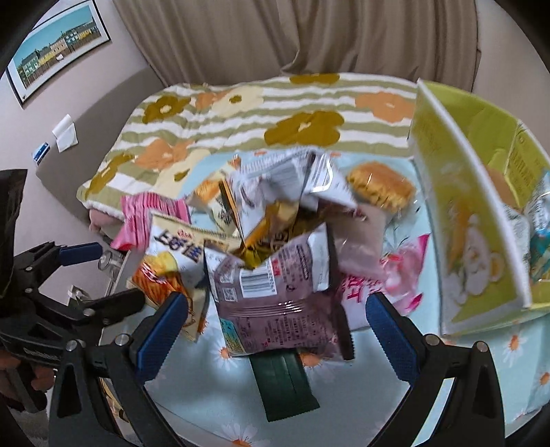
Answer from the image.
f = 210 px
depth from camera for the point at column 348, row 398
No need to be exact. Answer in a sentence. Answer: The distance between the lens and the point at column 348, row 398 is 15 cm.
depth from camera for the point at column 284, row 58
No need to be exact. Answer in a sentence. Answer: The distance between the lens and the point at column 284, row 58 is 103 cm.
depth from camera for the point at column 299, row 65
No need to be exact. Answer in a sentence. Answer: The distance between the lens and the point at column 299, row 65 is 104 cm.
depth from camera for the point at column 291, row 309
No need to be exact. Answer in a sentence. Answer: The distance between the lens and the point at column 291, row 309 is 15 cm.
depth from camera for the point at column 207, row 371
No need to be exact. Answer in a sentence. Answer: The distance between the lens and the point at column 207, row 371 is 20 cm.
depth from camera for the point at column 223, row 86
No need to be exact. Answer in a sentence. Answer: The distance between the lens and the point at column 223, row 86 is 121 cm.
